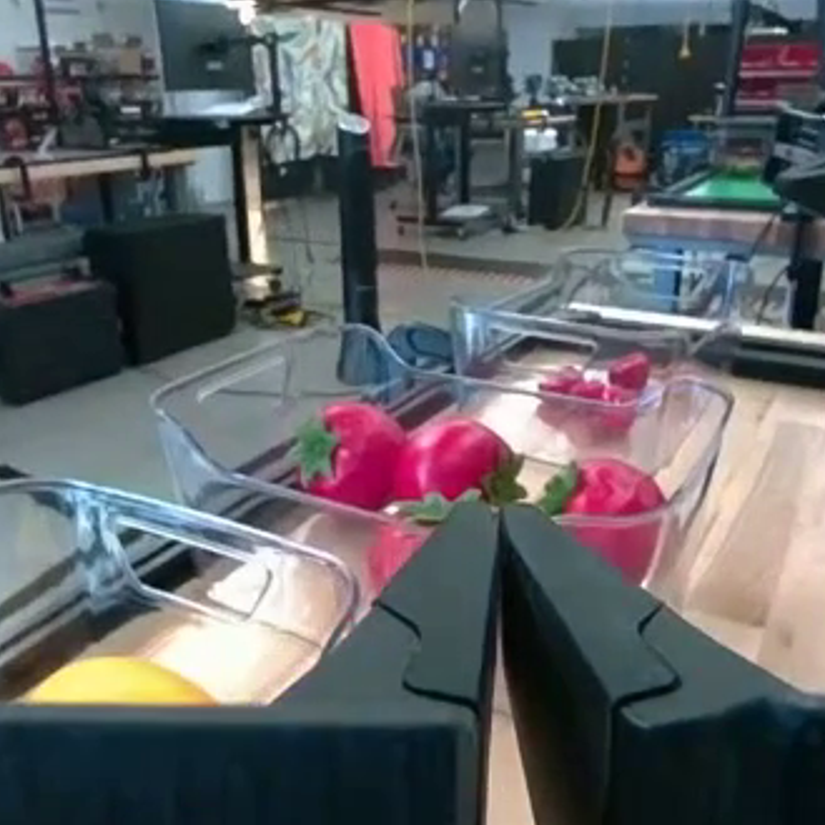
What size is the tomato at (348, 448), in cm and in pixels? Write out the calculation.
Physical size ≈ 5.8 cm
Endpoints: (334, 501), (360, 404)
Size in pixels = sqrt((360 - 334)^2 + (501 - 404)^2) = 100 px
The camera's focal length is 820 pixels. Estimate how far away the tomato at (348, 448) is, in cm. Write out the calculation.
Distance = focal length * physical size / size in pixels = 820 * 5.8 / 100 = 47.6 cm
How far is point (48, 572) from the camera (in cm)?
39.7
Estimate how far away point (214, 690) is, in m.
0.352
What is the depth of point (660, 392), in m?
0.638
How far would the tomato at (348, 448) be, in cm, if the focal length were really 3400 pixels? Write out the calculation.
Distance = focal length * physical size / size in pixels = 3400 * 5.8 / 100 = 197.2 cm
